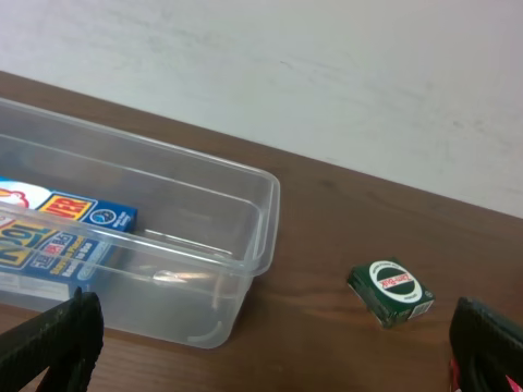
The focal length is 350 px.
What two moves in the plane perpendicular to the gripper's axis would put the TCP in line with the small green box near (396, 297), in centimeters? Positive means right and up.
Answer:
[11.4, -16.0]
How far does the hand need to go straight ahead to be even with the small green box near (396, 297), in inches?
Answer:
7.7
